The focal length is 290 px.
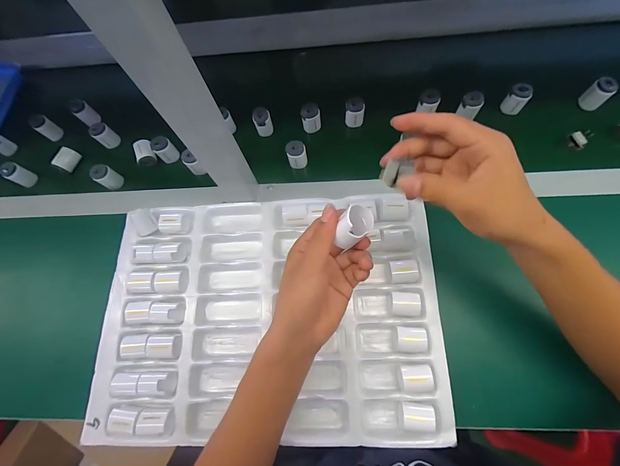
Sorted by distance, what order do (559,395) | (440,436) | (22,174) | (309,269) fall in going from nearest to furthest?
(309,269) < (440,436) < (559,395) < (22,174)

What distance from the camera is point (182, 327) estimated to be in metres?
0.394

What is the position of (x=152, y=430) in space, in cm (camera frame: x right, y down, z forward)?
(-18.9, 23.6, 35.0)

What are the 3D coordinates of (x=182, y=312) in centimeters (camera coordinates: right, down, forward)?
(-17.5, 10.8, 40.1)

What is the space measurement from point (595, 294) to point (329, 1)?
94.9cm

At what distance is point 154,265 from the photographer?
42.2 centimetres

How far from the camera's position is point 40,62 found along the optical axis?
608mm

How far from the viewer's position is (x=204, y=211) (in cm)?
44.2

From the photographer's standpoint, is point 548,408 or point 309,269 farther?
point 548,408

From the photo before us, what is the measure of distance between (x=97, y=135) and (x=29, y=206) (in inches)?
14.07

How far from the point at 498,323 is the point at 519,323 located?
0.084 ft

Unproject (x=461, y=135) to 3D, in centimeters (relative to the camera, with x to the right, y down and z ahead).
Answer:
(12.5, -8.1, 24.2)

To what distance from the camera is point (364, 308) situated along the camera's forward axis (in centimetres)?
40.0

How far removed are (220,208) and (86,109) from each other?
34.0 centimetres

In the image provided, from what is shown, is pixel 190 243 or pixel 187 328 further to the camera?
pixel 190 243

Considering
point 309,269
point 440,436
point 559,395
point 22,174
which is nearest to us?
point 309,269

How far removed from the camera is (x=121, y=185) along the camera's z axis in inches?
20.19

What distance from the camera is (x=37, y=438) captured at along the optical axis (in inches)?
27.72

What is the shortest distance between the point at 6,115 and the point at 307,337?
71.9cm

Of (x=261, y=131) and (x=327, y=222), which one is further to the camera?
(x=261, y=131)

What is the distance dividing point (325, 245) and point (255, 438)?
0.195 metres

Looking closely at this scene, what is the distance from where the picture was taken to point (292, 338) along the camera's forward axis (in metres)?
0.276

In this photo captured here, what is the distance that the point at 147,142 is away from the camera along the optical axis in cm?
50.4
